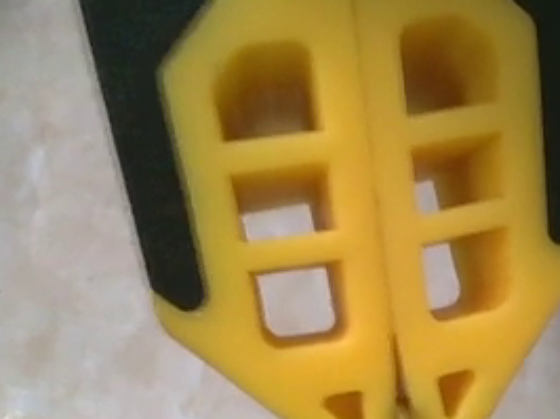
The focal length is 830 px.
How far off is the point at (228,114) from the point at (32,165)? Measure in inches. 11.6 in.
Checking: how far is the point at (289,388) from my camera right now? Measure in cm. 9.5 cm.
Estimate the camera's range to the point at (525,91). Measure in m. 0.089 m.
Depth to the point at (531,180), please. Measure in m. 0.092 m.
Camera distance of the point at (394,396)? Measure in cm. 9.8 cm.
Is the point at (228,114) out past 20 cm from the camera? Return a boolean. False
